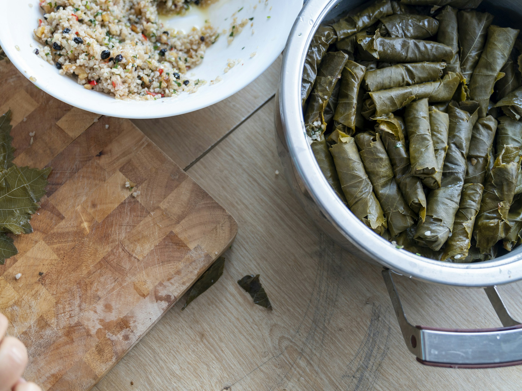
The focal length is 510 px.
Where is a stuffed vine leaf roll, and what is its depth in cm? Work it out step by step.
Location: (449, 182)
Endpoints: (432, 248), (475, 105)
Span in pixels = sqrt((475 - 432)**2 + (248 - 105)**2) = 149 px
Real span ~ 12.5 cm
Depth = focal length * real span / span in pixels = 510 * 12.5 / 149 = 42.8 cm
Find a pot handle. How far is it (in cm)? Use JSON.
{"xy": [466, 339], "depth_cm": 34.6}
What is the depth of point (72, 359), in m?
0.44
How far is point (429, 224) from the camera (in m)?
0.42
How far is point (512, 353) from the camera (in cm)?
34.7
